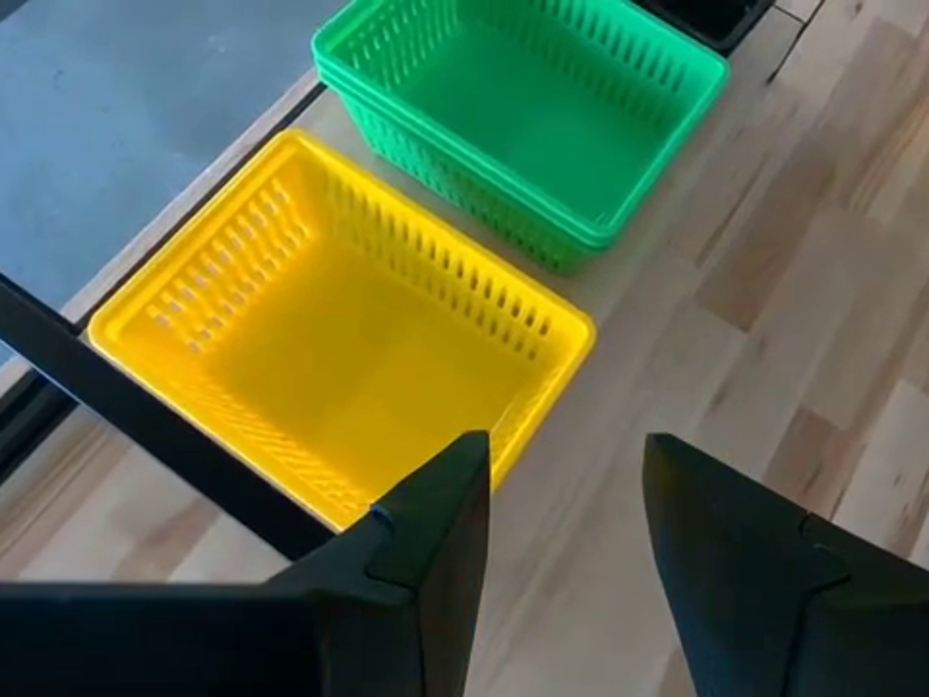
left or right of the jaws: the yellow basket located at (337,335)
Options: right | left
left
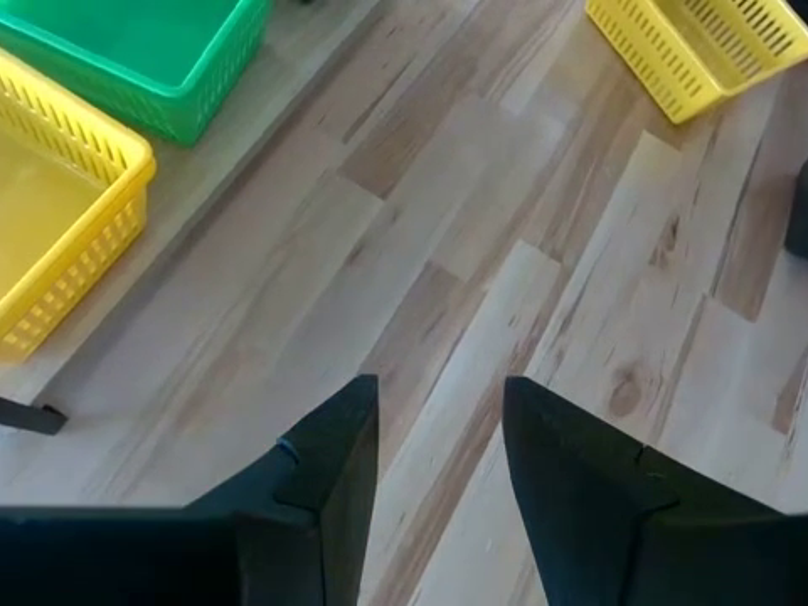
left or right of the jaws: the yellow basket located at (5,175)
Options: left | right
left
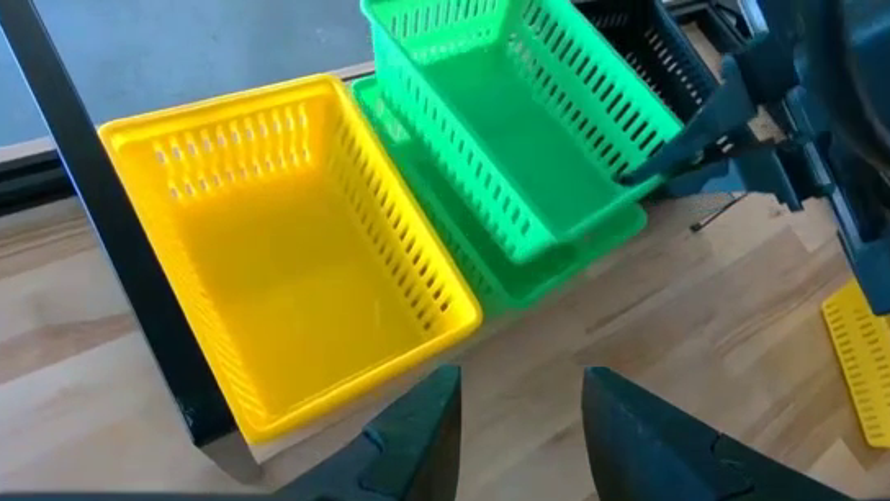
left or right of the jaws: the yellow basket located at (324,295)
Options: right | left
left
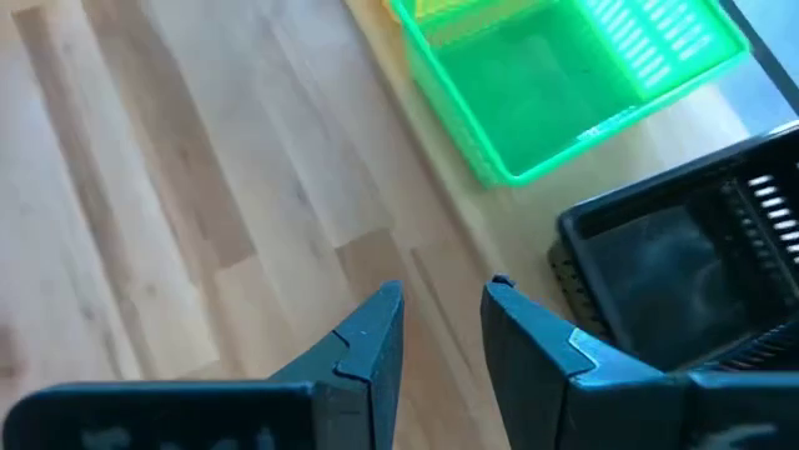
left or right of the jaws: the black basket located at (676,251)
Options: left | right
right
